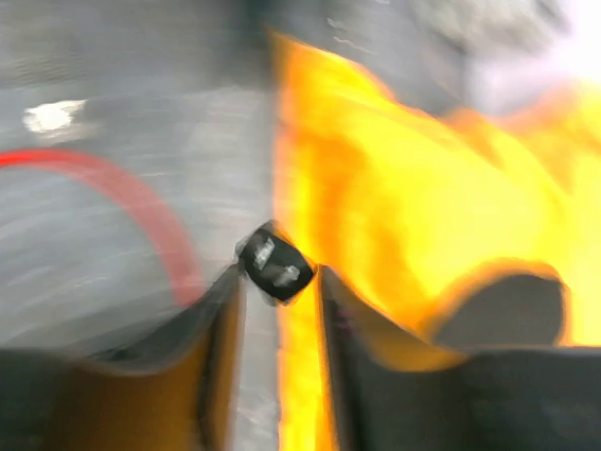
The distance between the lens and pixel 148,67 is 0.262 m.
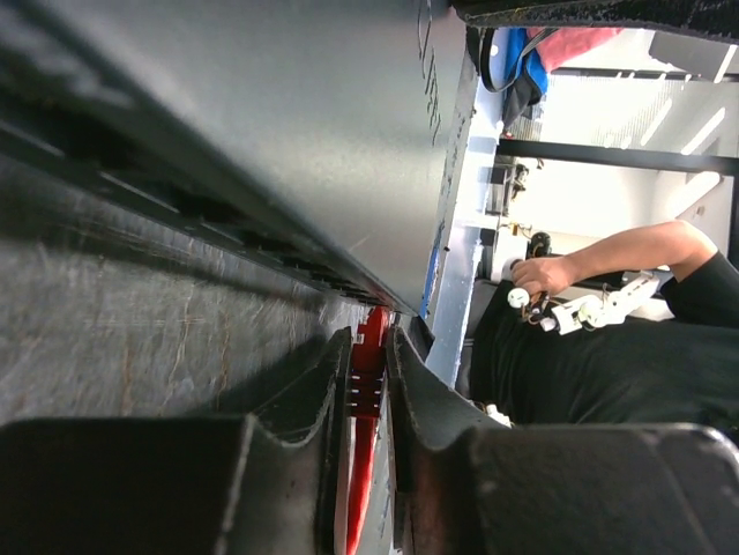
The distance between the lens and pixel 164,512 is 0.030 m.
